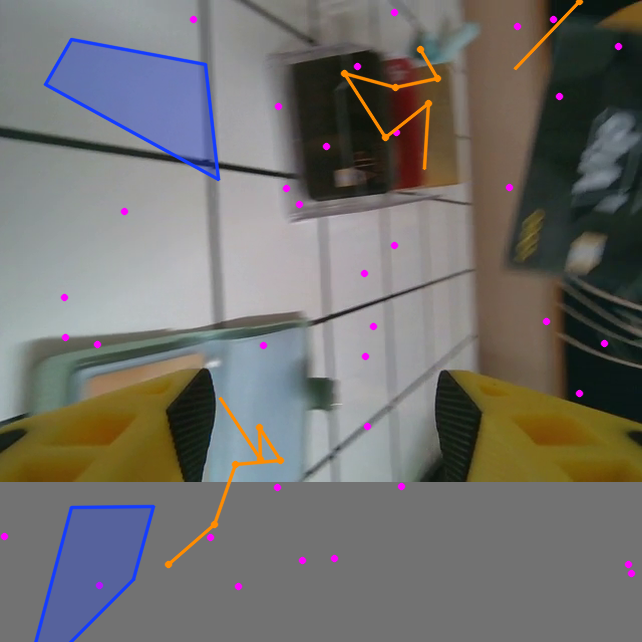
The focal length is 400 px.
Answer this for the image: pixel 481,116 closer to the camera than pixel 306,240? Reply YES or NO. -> NO
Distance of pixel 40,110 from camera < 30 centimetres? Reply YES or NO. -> YES
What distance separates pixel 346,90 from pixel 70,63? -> about 14.8 centimetres
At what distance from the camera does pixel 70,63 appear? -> about 15.4 centimetres
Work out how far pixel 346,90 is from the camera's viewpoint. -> about 24.5 centimetres
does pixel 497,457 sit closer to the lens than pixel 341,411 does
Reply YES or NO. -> YES
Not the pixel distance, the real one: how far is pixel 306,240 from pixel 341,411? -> about 13.6 centimetres
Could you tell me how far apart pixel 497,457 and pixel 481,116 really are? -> about 66.2 centimetres
